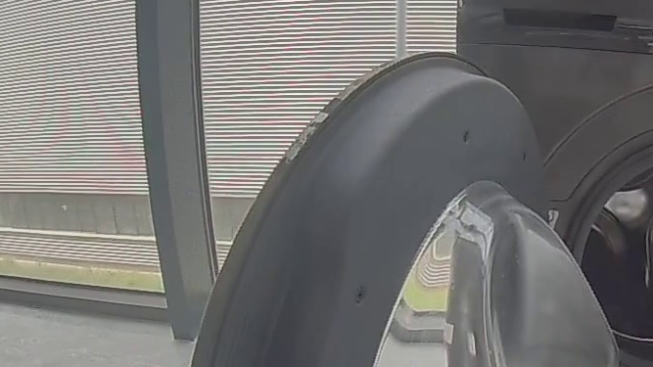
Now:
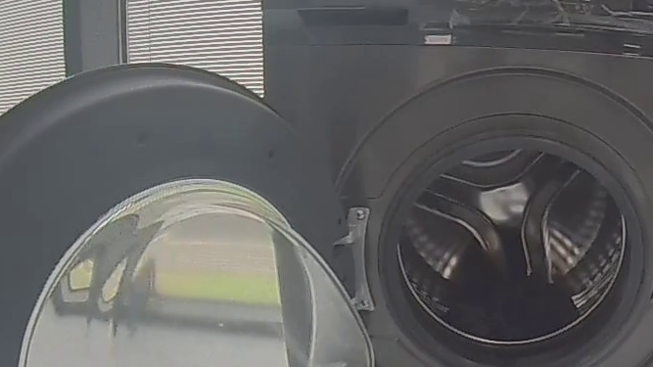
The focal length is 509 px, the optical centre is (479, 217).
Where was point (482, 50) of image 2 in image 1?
out of view
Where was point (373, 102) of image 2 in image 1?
[573, 106]
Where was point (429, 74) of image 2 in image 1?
[631, 81]
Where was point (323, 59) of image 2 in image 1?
[525, 60]
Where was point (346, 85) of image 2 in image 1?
[547, 88]
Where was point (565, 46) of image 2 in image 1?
out of view
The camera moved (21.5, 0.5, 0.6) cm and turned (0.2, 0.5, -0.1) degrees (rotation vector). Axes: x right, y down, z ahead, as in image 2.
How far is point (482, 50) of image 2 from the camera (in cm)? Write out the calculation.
Match in image 1: out of view, so can't triangulate
Depth by eye ≈ 52.5 cm
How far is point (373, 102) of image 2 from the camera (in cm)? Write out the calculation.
Match in image 1: (573, 106)
Lens distortion: small
Without the rotation = (573, 106) rotated by (-0.2, -0.5, 0.1) degrees = (569, 108)
Disparity in x = 569 - 373 = 196 px
Pixels from centre = 569 - 479 = 90 px
Depth = (focal length * move right - pixels from centre * move ahead) / disparity = (509 * 21.5 - 90 * 0.6) / 196 = (10943.5 - 54) / 196 = 10889.5 / 196 = 55.6 cm
